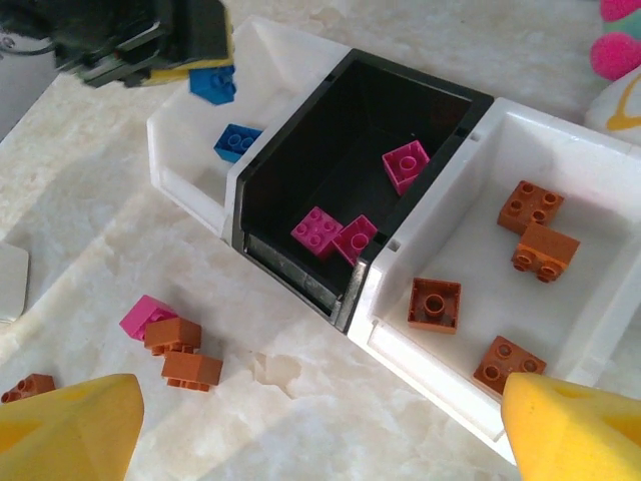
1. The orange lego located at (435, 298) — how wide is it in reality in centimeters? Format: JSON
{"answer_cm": 3.2}
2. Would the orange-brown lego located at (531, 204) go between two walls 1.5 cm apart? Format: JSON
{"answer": false}
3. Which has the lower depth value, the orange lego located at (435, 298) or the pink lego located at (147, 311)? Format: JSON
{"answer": "orange lego"}
